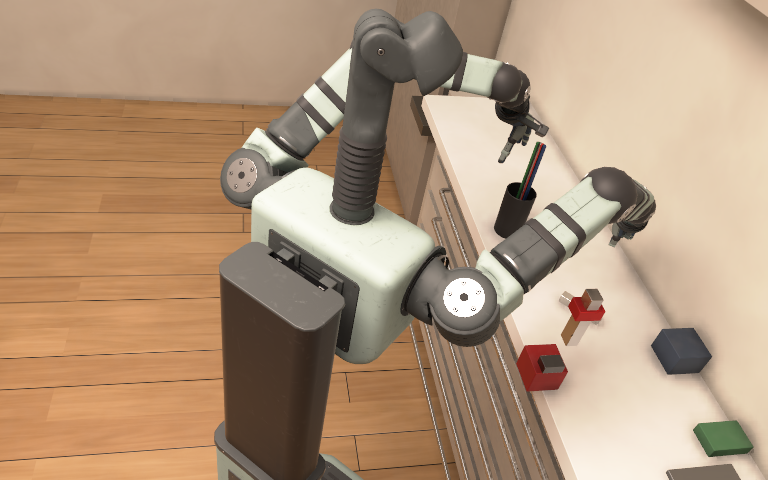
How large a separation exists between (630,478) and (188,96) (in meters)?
3.08

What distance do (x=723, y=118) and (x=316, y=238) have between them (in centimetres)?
92.6

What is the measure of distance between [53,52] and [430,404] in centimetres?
263.2

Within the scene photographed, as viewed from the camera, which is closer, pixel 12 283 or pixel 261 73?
pixel 12 283

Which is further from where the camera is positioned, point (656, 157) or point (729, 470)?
point (656, 157)

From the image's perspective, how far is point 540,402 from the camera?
1286 mm

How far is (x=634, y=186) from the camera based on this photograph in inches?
38.53

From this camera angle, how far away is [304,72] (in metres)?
3.53

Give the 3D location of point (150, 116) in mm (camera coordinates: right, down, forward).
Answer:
(-1257, -665, 3387)

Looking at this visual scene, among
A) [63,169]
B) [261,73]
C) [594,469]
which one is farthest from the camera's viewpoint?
[261,73]

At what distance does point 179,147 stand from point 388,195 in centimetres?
110.0

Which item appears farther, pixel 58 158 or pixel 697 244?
pixel 58 158

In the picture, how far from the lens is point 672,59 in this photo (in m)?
1.46

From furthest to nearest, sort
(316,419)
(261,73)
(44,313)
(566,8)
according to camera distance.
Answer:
(261,73) > (44,313) > (566,8) > (316,419)

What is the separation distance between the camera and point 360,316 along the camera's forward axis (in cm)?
93.0

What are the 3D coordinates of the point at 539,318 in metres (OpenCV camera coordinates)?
(0.352, 0.178, 1.425)

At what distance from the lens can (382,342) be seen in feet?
3.14

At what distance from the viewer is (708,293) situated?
134.7 centimetres

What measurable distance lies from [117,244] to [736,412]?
2.33 metres

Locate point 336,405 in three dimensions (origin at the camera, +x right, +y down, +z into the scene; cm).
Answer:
(-17.0, 59.1, 224.6)

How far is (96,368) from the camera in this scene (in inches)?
87.17

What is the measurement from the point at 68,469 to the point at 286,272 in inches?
58.66

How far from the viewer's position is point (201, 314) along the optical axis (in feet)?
8.06
